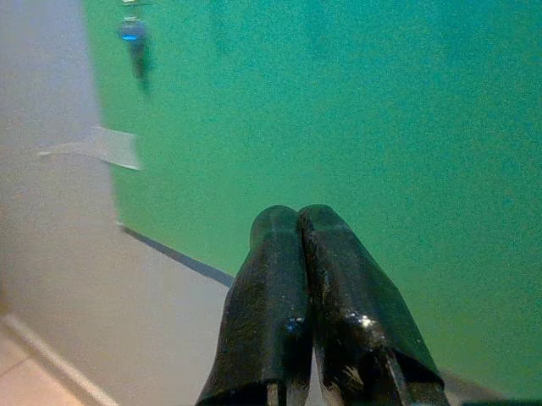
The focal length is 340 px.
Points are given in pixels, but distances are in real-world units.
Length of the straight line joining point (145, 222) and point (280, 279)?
396 mm
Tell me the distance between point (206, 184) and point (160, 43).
135 mm
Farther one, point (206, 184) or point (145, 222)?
point (145, 222)
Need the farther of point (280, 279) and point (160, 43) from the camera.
point (160, 43)
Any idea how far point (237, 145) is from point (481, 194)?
187 mm
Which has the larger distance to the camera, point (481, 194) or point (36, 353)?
point (36, 353)
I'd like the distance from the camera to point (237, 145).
300 mm
